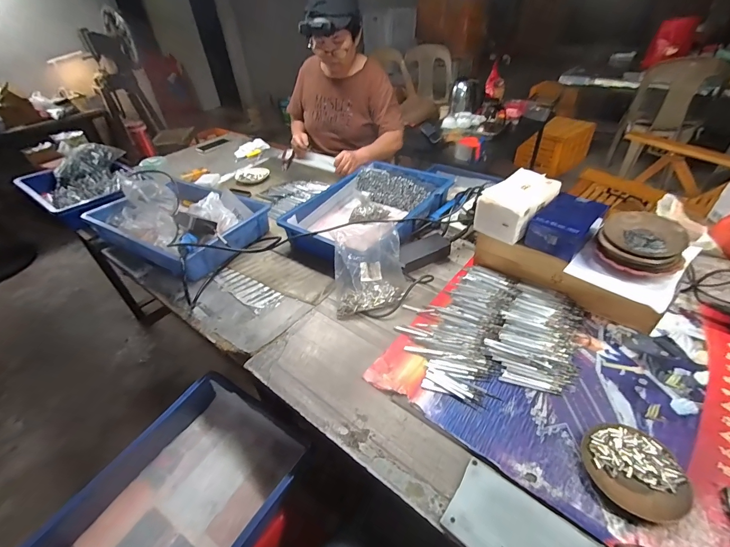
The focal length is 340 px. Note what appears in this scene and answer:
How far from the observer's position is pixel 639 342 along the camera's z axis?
59.7 centimetres

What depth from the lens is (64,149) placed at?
115.5 cm

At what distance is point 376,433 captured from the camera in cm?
50.3

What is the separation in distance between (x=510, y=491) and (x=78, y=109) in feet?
8.618

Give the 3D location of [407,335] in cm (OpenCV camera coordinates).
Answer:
(7.9, 11.5, 63.4)

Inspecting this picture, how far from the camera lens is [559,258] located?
65.5 cm

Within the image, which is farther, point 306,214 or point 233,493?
point 306,214

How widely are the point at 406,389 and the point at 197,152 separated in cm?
132.3

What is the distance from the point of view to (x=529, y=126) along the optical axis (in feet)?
5.961

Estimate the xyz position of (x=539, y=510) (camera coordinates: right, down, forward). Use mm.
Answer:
(211, 286, 412)

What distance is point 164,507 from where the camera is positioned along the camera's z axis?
0.578 meters

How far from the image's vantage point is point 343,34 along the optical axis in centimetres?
107.2

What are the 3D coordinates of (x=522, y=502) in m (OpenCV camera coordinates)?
(0.193, 0.281, 0.420)

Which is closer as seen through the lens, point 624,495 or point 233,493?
point 624,495

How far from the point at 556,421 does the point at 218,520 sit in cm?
56.1

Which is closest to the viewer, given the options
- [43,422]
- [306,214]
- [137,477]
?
[137,477]

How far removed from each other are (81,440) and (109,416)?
9.7 centimetres

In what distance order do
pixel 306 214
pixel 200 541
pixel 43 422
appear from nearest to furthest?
pixel 200 541
pixel 306 214
pixel 43 422

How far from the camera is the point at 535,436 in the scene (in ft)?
1.597

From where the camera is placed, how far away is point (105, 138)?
226.5 centimetres

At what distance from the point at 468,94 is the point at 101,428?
2.174 meters

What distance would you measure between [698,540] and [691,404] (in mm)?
194

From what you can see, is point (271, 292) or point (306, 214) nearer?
point (271, 292)
